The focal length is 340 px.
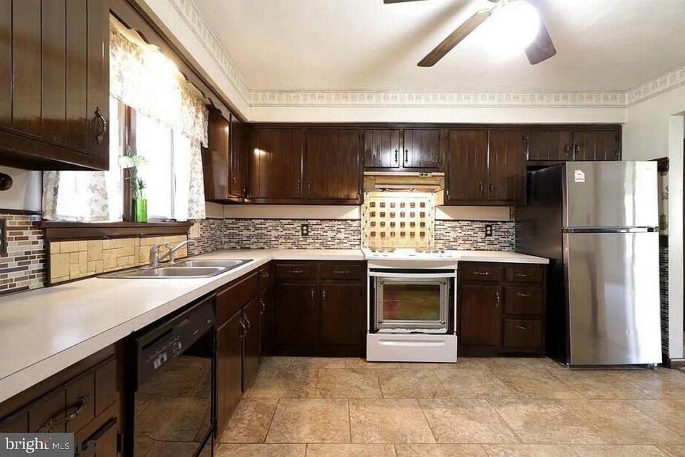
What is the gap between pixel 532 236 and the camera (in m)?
3.15

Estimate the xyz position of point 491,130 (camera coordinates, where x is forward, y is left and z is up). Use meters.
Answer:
(3.25, -1.43, 0.94)

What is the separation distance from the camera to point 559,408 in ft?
7.02

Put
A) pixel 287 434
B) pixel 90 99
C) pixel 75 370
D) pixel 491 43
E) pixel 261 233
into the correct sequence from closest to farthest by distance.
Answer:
1. pixel 75 370
2. pixel 90 99
3. pixel 287 434
4. pixel 491 43
5. pixel 261 233

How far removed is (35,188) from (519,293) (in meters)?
3.25

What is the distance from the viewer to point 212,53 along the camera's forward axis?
2.24 m

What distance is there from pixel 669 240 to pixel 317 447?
3136 millimetres

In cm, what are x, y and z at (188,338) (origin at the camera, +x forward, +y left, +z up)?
(131, 59, -42)

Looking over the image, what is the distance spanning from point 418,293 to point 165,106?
2.32 meters

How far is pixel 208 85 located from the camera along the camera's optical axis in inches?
91.9

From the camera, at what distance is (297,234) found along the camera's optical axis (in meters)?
3.53

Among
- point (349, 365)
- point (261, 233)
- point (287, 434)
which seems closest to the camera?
point (287, 434)

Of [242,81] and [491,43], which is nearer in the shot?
[491,43]

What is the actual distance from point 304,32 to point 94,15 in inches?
50.6

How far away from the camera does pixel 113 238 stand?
183 centimetres

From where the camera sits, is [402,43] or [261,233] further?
[261,233]

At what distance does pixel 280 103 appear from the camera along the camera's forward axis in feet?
10.5

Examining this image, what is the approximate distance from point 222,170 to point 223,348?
1.60 m

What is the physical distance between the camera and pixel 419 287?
2.89 metres

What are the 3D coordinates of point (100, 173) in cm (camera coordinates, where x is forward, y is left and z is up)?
(164, 116, 27)

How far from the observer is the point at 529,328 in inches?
115

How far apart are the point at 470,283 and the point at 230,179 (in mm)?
2242

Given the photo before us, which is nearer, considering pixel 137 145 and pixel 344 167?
pixel 137 145
